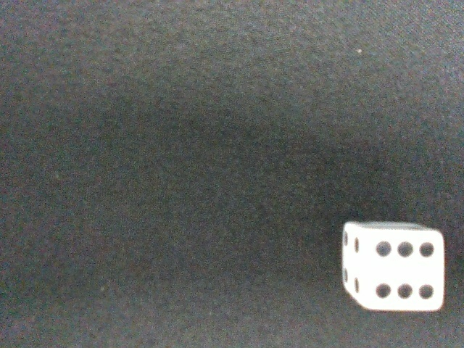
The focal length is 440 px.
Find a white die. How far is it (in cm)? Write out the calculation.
Location: (392, 260)
Edge pixels: (342, 266), (444, 266)
Apparent size = 444 − 342 = 102 px
Real size ≈ 2.1 cm
Distance from the camera = focal length × real size ÷ apparent size = 440 × 2.1 ÷ 102 = 9.1 cm
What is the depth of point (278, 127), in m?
0.105
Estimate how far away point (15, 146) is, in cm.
10.6
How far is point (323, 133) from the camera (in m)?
0.105
